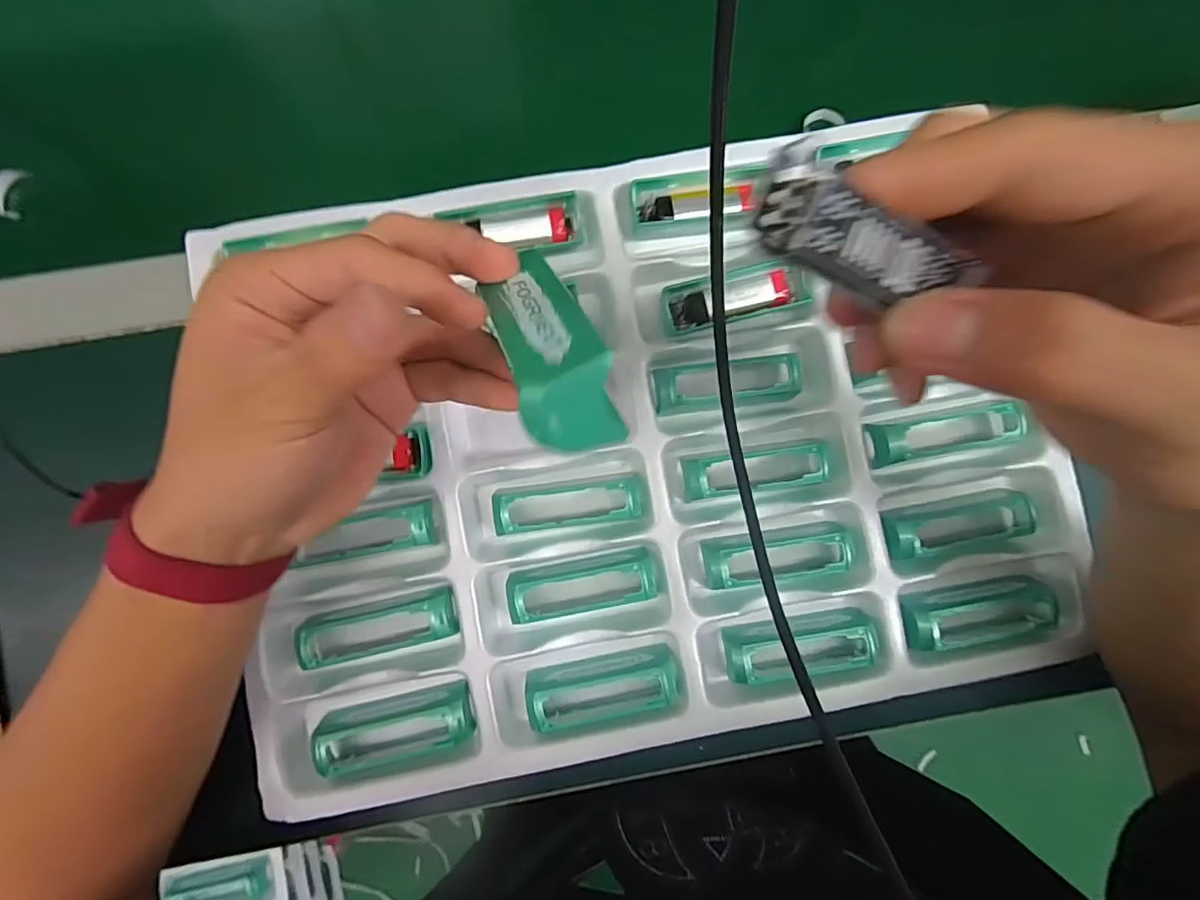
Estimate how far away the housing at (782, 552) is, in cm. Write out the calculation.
Opposite edges: (703, 566), (852, 544)
Real span: about 8.3 cm
Span in the image = sqrt((852 - 703)^2 + (566 - 544)^2) = 151 px
Focal length: about 540 px
Distance from the camera = focal length * real span / span in the image = 540 * 8.3 / 151 = 29.7 cm
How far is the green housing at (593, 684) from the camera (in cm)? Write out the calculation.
Opposite edges: (525, 707), (679, 676)
Real span: about 8.6 cm
Span in the image = sqrt((679 - 525)^2 + (707 - 676)^2) = 157 px
Distance from the camera = focal length * real span / span in the image = 540 * 8.6 / 157 = 29.6 cm
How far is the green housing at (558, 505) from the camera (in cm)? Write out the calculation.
Opposite edges: (493, 514), (643, 496)
Real span: about 8.3 cm
Span in the image = sqrt((643 - 493)^2 + (514 - 496)^2) = 151 px
Distance from the camera = focal length * real span / span in the image = 540 * 8.3 / 151 = 29.7 cm
